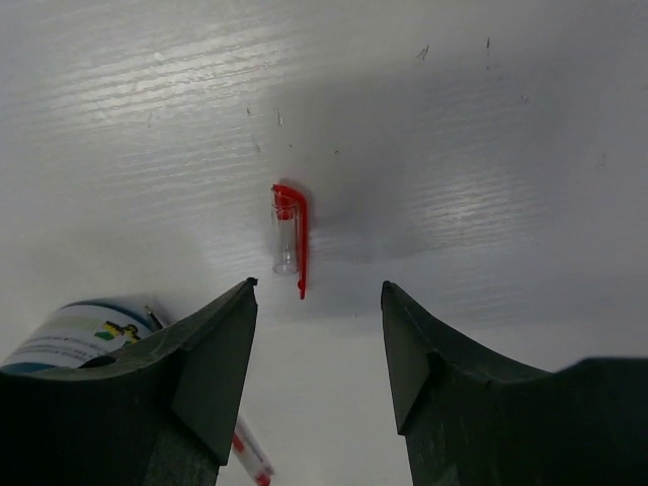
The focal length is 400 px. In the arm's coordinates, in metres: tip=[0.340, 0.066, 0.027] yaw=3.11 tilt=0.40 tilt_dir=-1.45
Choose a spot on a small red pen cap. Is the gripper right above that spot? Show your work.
Small red pen cap: at (289, 239)
Spot straight below the gripper: (322, 265)
Error right in the image ≈ -0.013 m
Error up in the image ≈ 0.012 m
Image right, in the arm's axes = (cos(yaw), sin(yaw)) = (cos(3.11), sin(3.11)) = (-1.000, 0.032)
Image up, in the arm's axes = (-sin(yaw), cos(yaw)) = (-0.032, -1.000)
Move = error right × image right + error up × image up = -0.013 × (-1.000, 0.032) + 0.012 × (-0.032, -1.000) = (0.013, -0.012) m
Target = tip + move = (0.340, 0.066) + (0.013, -0.012) = (0.353, 0.054) m
Length of the move = √(0.013² + (-0.012)²) = 0.018 m
Lined up (within 0.02 m)? 0.018 < 0.02, so yes
